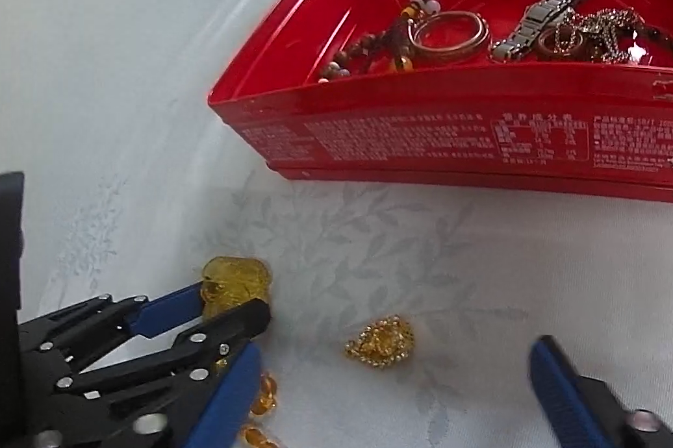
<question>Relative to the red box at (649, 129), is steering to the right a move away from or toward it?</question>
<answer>toward</answer>
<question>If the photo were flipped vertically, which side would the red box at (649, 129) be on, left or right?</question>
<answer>right</answer>
